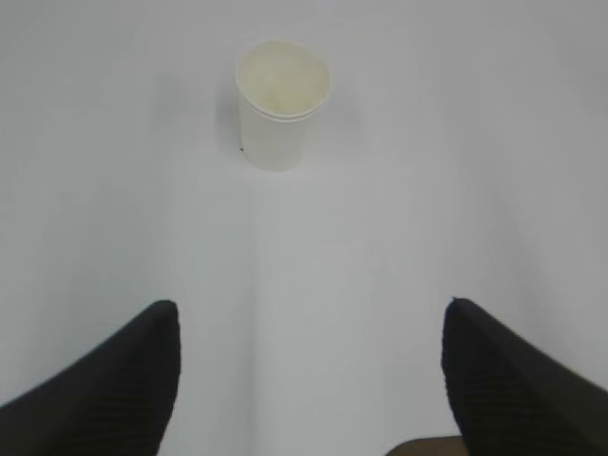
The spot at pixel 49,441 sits 2.5 inches from the camera.
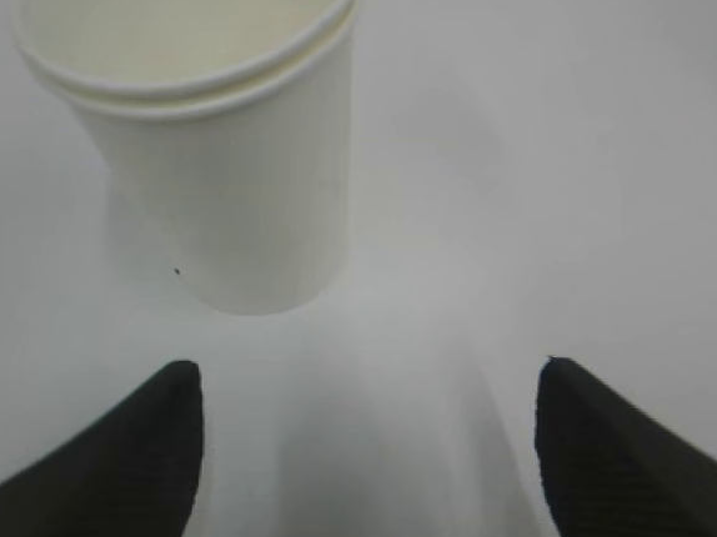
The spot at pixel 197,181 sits 5.1 inches from the camera.
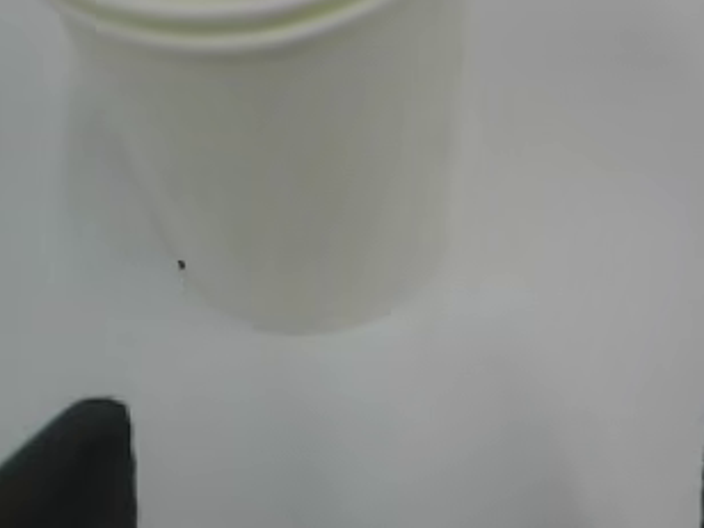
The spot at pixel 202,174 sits 6.8 inches from the camera.
